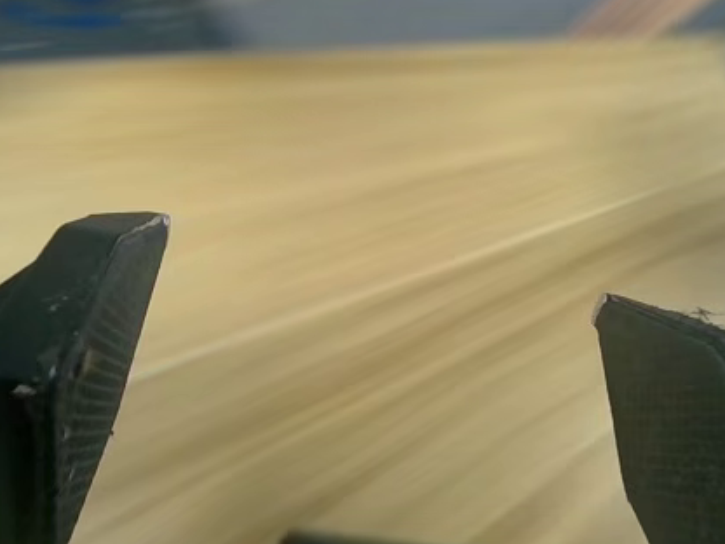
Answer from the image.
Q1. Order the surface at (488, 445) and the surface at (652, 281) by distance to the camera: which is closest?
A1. surface at (488, 445)

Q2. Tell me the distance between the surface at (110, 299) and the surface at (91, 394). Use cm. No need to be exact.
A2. 1

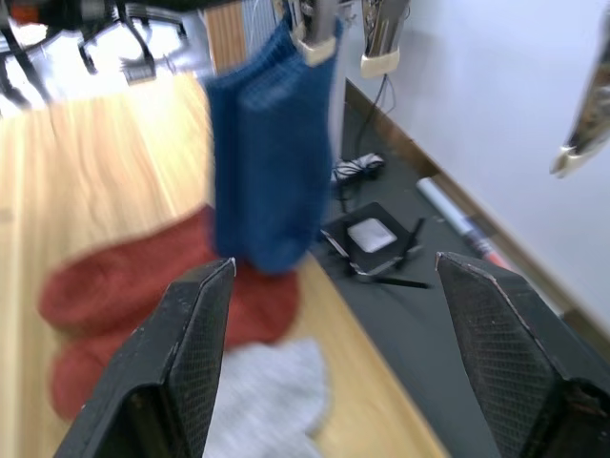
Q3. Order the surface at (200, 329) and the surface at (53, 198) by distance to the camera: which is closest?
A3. surface at (200, 329)

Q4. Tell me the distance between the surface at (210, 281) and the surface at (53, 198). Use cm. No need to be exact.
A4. 42

